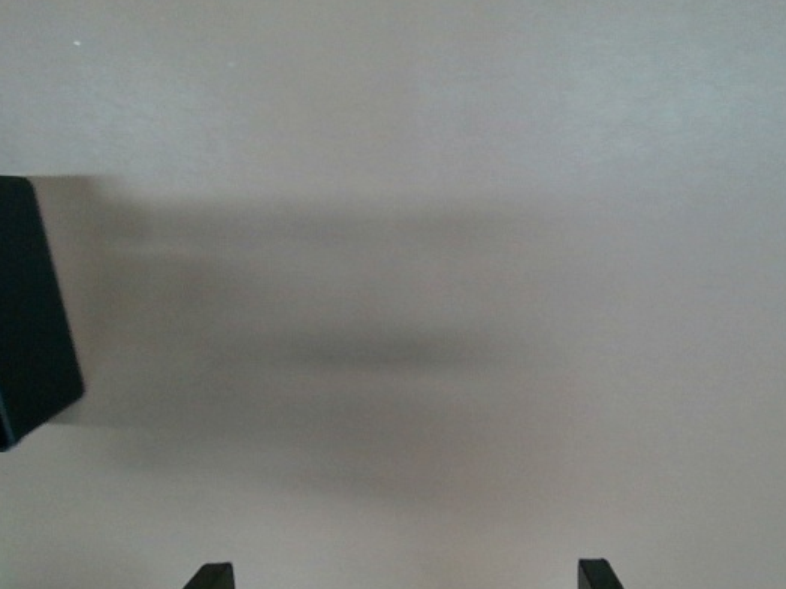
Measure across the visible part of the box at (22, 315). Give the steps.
Physical size ≈ 23.6 cm
Edge pixels: (22, 178), (22, 437)
Size in pixels = 437 - 178 = 259 px
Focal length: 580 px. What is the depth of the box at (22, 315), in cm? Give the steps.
Distance from the camera = focal length × physical size / size in pixels = 580 × 23.6 / 259 = 52.8 cm
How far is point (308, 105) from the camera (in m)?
0.481
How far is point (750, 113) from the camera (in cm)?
43.0
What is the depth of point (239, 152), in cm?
50.4
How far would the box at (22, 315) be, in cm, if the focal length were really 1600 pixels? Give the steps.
Distance from the camera = focal length × physical size / size in pixels = 1600 × 23.6 / 259 = 145.8 cm
